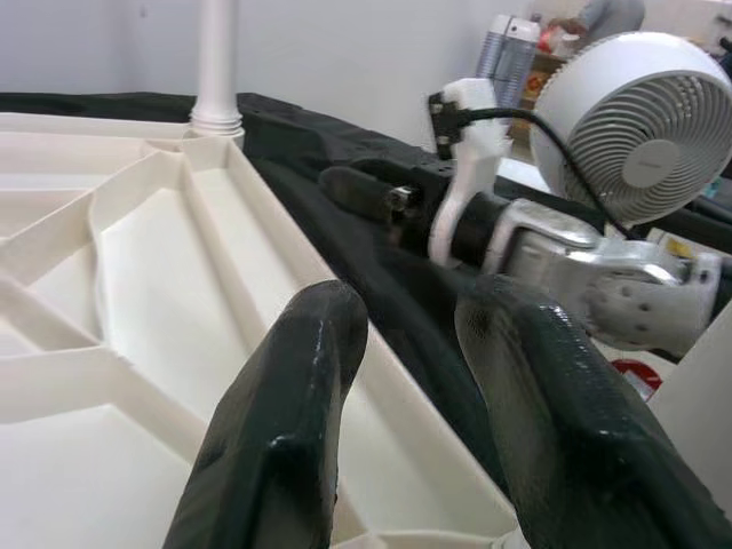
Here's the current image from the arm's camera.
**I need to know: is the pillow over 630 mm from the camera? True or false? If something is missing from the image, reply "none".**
none

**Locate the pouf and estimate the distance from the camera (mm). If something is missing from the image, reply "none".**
none

